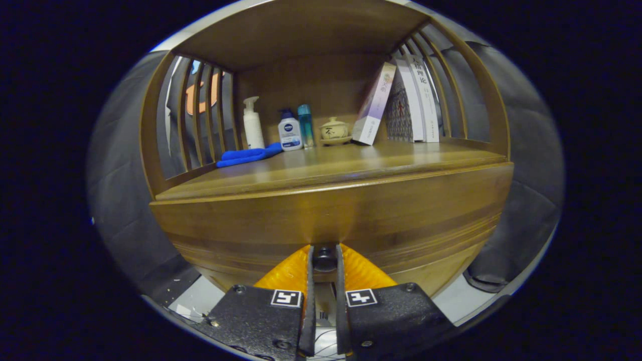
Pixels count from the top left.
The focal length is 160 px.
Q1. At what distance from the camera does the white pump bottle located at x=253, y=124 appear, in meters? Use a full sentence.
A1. Measured from the camera, the white pump bottle located at x=253, y=124 is 0.379 meters away.

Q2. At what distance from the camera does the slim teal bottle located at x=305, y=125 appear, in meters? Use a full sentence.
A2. Measured from the camera, the slim teal bottle located at x=305, y=125 is 0.421 meters away.

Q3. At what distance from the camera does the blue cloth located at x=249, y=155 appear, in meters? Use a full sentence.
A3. Measured from the camera, the blue cloth located at x=249, y=155 is 0.332 meters away.

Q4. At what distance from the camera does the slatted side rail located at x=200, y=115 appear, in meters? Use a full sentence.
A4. Measured from the camera, the slatted side rail located at x=200, y=115 is 0.262 meters away.

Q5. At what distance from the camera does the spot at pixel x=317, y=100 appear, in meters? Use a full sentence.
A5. Measured from the camera, the spot at pixel x=317, y=100 is 0.421 meters away.

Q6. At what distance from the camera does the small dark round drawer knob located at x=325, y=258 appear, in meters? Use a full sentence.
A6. Measured from the camera, the small dark round drawer knob located at x=325, y=258 is 0.118 meters away.

